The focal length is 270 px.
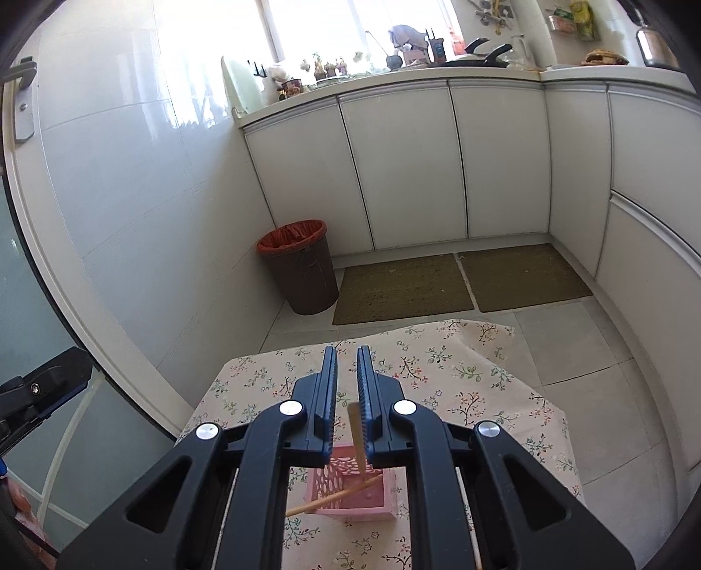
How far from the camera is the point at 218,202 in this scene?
777mm

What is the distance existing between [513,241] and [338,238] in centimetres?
78.4

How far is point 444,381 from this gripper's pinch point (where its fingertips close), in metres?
0.296

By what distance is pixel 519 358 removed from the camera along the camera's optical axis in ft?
2.054

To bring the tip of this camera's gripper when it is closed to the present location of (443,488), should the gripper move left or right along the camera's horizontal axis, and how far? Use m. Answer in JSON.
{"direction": "right", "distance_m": 0.021}

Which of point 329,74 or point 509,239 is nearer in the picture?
point 509,239

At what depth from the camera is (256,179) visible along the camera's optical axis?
0.998m

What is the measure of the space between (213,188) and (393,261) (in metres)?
0.798

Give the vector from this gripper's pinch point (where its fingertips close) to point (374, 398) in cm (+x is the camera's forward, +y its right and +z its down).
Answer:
(-4.6, 0.8, -0.1)

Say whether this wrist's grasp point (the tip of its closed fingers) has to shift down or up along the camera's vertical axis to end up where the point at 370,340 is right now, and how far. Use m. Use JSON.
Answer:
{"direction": "down", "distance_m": 0.051}

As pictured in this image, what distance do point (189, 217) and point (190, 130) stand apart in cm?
29.2

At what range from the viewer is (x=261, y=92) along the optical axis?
1.007 meters

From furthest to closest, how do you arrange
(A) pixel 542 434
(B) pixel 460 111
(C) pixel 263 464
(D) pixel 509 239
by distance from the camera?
1. (D) pixel 509 239
2. (B) pixel 460 111
3. (A) pixel 542 434
4. (C) pixel 263 464

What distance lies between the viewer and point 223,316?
767mm

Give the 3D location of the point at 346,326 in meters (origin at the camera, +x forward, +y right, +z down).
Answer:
(0.927, 0.000, 0.127)

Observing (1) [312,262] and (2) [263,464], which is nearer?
(2) [263,464]

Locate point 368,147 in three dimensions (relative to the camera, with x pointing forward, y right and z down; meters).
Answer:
(0.888, 0.080, -0.520)

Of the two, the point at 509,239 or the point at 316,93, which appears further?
the point at 509,239

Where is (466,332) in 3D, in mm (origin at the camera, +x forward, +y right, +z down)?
(456, 220, 77)

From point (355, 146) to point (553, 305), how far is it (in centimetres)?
90.4

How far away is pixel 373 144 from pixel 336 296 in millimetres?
603

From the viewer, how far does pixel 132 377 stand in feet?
1.084

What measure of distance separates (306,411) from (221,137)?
3.293ft

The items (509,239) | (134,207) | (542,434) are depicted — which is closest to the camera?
(542,434)

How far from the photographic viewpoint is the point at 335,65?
113.8 centimetres

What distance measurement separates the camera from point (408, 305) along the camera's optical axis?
935 mm

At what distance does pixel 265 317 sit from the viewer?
1001 mm
